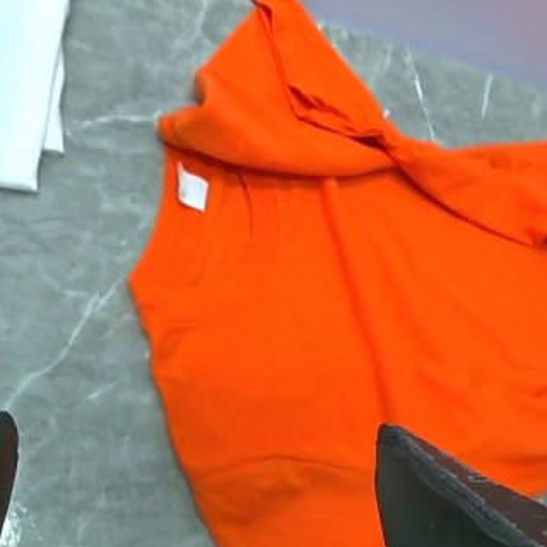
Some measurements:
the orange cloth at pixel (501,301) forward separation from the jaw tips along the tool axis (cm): 28.9
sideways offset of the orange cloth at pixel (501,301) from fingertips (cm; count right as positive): 22.4
